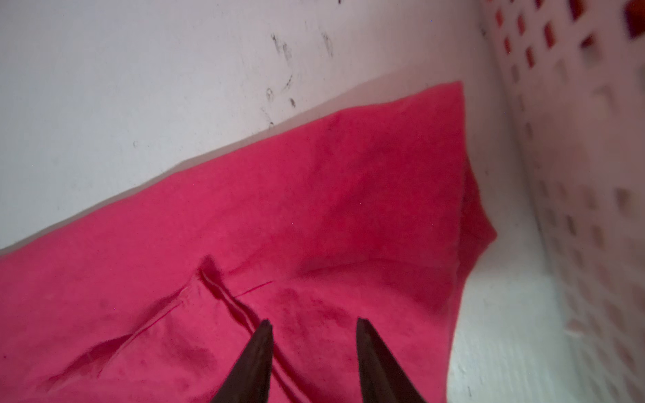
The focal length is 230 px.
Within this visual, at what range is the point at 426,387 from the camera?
121 mm

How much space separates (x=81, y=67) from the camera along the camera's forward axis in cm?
16.2

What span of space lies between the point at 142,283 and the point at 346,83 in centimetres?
18.1

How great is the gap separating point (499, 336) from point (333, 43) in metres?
0.16

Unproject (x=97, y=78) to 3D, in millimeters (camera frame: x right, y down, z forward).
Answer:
(-163, -83, 160)

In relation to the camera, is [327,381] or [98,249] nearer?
[327,381]

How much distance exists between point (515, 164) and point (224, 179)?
15.2cm

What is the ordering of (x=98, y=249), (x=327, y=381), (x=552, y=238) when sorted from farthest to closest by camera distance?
(x=98, y=249) > (x=327, y=381) > (x=552, y=238)

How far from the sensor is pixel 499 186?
112 millimetres

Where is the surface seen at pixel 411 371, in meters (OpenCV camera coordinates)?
(0.046, 0.083, 0.121)

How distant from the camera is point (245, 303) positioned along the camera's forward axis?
13.7 cm

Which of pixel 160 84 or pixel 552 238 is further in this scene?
pixel 160 84

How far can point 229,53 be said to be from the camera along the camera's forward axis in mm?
138

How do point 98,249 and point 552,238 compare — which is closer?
point 552,238

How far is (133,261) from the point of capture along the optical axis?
6.16 inches

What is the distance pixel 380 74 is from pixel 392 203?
63mm

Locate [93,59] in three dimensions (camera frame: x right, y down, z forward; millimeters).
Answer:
(-166, -97, 160)

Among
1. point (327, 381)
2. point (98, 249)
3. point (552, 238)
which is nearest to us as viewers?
point (552, 238)

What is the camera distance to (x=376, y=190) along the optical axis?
0.395 ft

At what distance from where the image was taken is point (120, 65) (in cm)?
15.5

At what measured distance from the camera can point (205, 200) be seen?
0.14 metres

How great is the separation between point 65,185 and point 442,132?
264 millimetres

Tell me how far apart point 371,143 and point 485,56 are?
6.4cm
